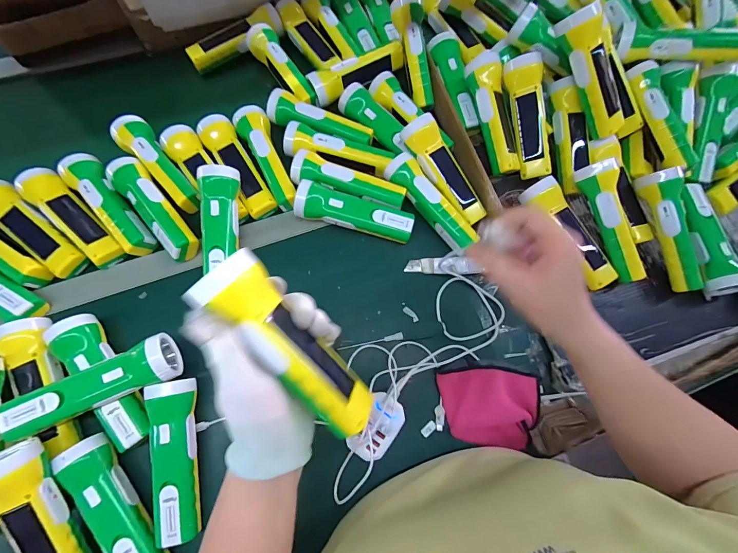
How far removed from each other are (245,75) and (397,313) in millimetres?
540

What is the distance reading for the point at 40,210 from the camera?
46.7cm

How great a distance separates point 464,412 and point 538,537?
19.6cm

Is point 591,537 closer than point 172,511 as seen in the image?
Yes

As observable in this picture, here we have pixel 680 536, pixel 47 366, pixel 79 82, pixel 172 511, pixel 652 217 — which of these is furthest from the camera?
pixel 79 82

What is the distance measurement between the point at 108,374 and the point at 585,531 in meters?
0.450

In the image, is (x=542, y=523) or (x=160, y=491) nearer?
(x=542, y=523)

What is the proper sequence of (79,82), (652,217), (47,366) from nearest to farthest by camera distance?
(47,366) → (652,217) → (79,82)

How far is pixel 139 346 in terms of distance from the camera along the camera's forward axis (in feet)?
1.210

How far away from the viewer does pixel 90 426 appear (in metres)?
0.413

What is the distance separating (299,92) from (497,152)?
1.062 feet

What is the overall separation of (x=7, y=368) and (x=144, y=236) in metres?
0.206

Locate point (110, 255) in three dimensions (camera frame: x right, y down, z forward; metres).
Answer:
(-0.347, -0.028, 0.458)

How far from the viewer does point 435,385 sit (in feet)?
1.463

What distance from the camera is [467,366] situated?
0.447 m

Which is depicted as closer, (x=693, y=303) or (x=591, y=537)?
(x=591, y=537)

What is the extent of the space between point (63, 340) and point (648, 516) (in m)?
0.573

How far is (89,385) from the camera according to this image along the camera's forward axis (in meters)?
0.361

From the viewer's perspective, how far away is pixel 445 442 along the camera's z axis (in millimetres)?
422

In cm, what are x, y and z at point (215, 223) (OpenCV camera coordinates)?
(-19.9, -6.8, 44.4)

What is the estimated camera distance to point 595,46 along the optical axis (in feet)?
1.472

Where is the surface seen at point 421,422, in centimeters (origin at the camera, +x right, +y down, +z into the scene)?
(6.7, 18.4, 43.0)

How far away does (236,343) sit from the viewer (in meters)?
0.237
